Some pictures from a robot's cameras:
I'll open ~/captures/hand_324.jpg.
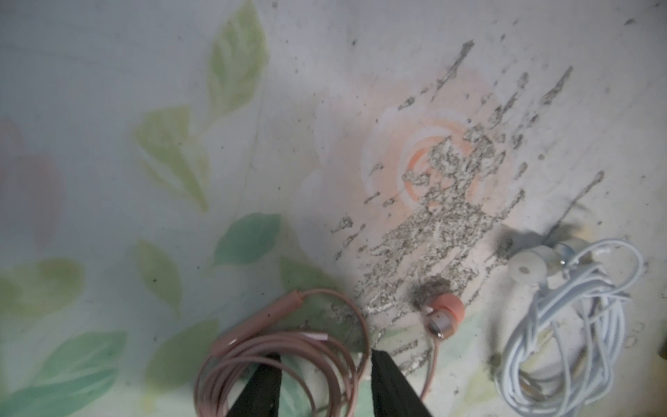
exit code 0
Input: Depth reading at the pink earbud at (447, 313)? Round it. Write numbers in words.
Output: nine centimetres
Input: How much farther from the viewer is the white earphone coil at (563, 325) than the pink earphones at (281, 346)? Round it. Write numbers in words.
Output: three centimetres
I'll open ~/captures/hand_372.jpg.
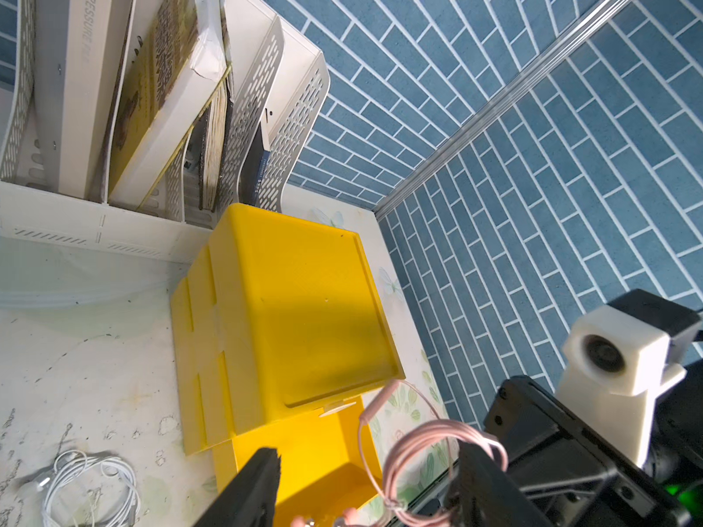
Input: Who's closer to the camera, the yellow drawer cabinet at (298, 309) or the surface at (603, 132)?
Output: the yellow drawer cabinet at (298, 309)
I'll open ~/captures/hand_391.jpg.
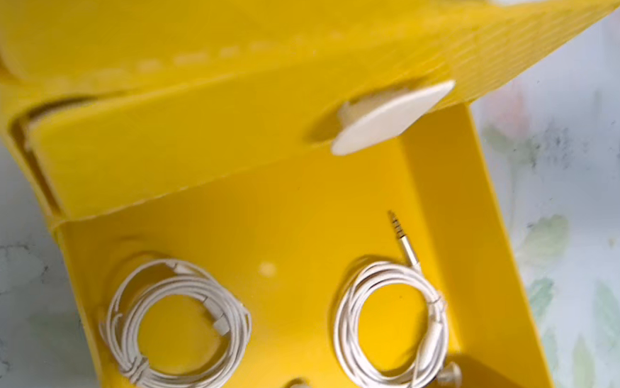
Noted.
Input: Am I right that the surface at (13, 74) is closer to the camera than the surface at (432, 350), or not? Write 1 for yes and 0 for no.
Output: 1
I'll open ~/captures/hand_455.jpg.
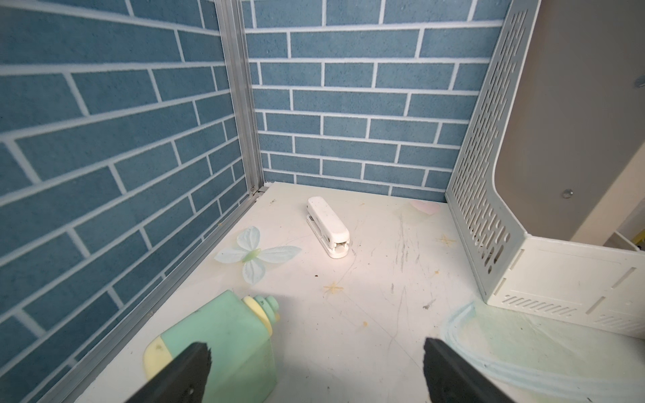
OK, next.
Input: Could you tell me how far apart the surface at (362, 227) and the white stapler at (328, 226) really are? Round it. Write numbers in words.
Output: eight centimetres
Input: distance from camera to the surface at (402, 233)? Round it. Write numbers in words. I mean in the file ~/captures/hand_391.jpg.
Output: twenty-six centimetres
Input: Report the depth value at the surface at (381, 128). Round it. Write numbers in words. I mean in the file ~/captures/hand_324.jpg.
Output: eight centimetres
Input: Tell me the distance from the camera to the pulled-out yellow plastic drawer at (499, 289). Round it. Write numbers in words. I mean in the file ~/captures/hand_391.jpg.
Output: twenty-three centimetres
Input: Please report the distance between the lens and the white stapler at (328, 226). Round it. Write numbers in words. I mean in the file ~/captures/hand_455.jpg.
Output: thirty-two centimetres
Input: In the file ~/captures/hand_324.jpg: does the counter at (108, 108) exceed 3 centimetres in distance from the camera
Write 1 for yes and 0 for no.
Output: 1
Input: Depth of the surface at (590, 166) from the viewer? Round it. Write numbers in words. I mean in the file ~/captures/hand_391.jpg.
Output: thirty-five centimetres
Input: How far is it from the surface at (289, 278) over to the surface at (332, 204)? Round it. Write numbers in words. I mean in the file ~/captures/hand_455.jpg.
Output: nineteen centimetres
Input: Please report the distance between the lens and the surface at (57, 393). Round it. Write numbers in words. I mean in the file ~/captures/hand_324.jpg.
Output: eight centimetres
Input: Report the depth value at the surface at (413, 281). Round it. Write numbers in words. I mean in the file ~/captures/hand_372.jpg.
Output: ninety-one centimetres
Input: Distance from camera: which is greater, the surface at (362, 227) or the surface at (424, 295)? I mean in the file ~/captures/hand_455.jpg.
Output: the surface at (362, 227)
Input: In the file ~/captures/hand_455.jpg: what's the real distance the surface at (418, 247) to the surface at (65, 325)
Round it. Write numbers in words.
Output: forty-four centimetres
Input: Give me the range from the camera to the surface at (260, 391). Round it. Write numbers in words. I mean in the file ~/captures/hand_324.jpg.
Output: seven centimetres
